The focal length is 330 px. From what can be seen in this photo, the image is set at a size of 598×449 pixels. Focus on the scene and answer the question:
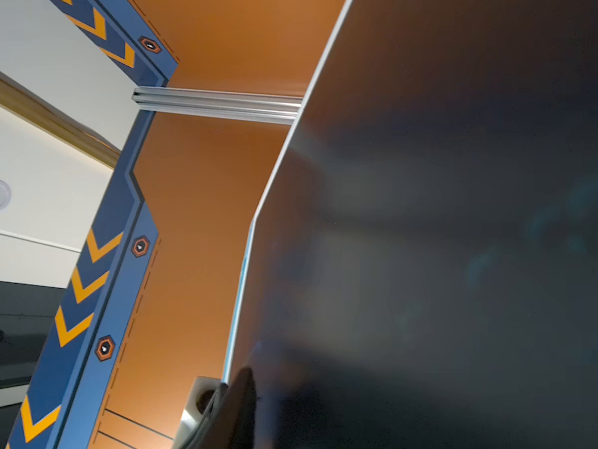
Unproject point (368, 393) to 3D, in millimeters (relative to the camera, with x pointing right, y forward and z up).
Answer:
(16, 80, -36)

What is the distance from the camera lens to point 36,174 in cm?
160.8

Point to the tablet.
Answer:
(556,212)

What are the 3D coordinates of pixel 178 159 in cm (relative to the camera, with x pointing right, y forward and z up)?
(-28.0, 77.1, 14.4)

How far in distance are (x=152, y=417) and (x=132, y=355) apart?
115mm

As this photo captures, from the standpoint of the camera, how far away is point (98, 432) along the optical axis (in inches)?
26.16

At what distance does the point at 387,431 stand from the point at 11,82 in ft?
6.481

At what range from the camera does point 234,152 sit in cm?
73.9

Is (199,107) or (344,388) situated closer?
(344,388)

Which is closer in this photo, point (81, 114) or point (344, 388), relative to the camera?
point (344, 388)

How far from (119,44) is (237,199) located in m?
0.385

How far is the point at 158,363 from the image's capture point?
0.666 m

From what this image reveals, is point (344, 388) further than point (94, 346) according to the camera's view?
No

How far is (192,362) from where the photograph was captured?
2.136 feet

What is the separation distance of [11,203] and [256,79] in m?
1.529

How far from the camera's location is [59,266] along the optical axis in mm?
1824

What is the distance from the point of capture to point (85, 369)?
700 mm

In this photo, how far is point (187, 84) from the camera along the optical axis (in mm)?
751
